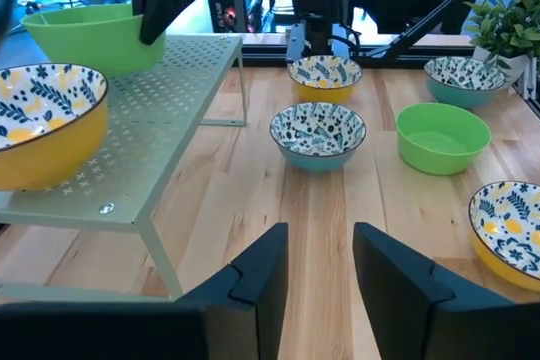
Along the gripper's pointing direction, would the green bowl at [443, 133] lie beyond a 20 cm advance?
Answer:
yep
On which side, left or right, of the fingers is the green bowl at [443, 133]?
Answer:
right
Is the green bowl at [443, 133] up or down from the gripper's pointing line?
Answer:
down
